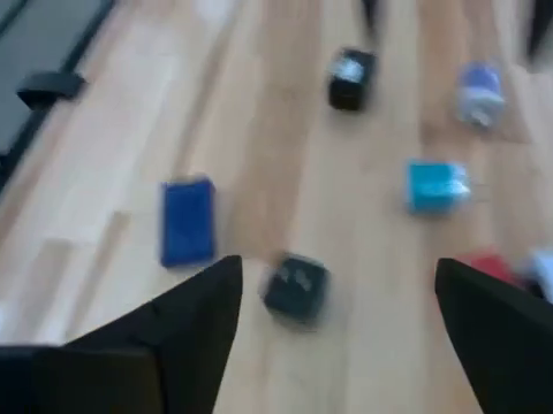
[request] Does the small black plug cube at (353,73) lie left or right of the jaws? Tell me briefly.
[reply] Right.
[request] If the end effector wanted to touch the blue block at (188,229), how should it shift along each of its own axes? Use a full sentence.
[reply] Move the gripper 3.5 inches left, 1.7 inches down and 5.1 inches forward.
